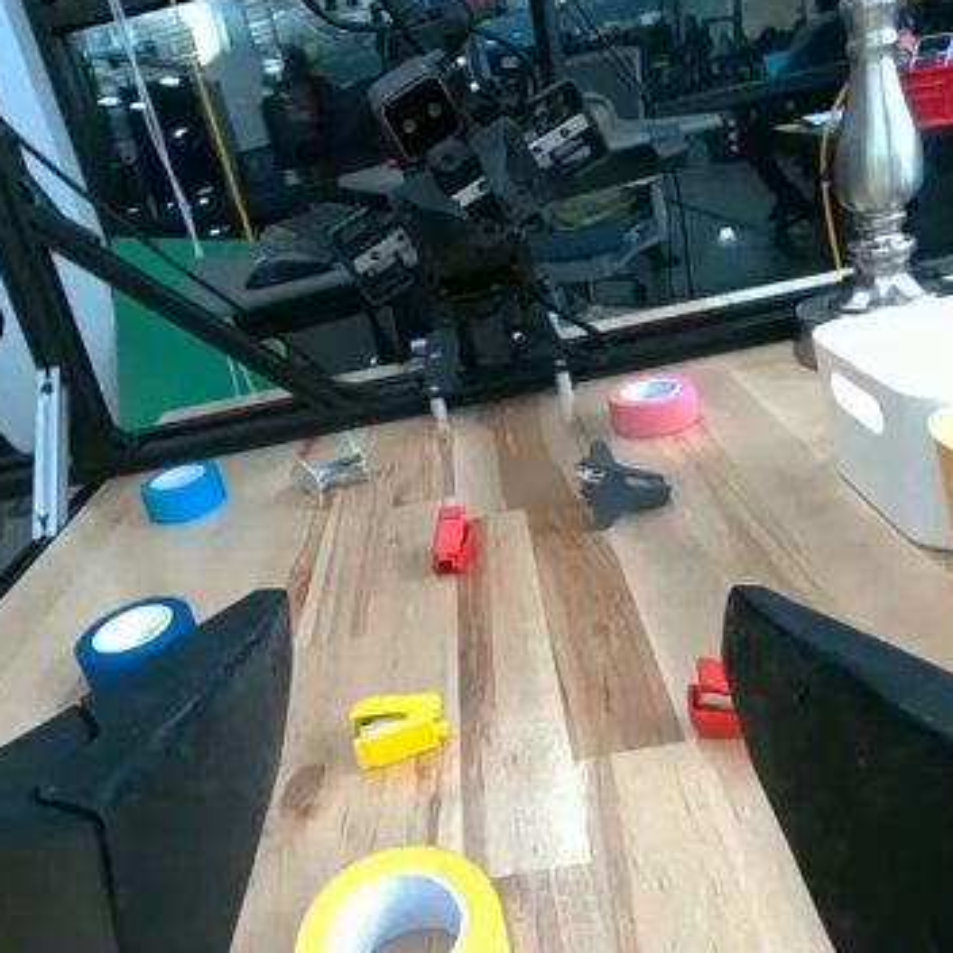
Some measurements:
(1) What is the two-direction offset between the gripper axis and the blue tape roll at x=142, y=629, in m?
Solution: Left 0.167 m; down 0.184 m
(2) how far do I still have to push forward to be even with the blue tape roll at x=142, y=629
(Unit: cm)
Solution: 30.5 cm
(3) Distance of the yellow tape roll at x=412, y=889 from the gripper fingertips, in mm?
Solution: 201 mm
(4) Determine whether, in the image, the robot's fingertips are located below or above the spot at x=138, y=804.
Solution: Above
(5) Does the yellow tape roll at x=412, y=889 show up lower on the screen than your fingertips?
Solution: Yes
